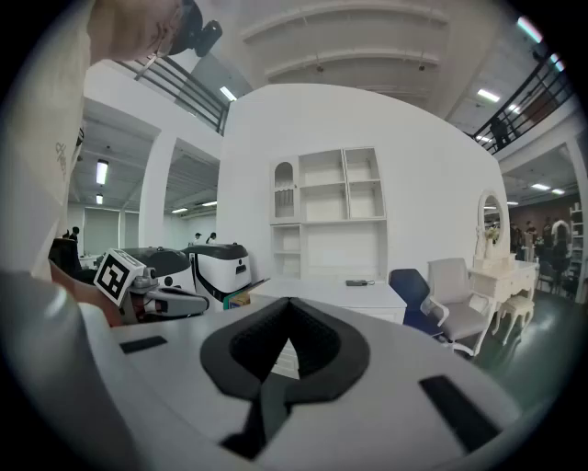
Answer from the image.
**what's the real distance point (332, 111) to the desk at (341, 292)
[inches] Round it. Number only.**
76

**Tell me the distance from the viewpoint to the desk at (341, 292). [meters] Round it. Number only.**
0.89

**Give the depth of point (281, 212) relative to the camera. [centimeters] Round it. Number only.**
125

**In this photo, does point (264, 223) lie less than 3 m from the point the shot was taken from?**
Yes.

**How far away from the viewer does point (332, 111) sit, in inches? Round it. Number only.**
53

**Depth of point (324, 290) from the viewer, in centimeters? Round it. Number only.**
96

